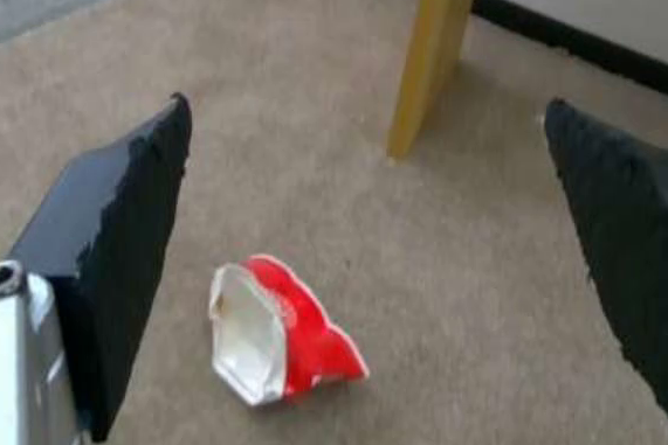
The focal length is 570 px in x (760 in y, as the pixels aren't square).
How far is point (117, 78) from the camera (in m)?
0.808
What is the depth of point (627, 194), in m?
0.106
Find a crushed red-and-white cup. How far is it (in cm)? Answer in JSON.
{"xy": [281, 347], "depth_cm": 45.4}
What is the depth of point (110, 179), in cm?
9.7
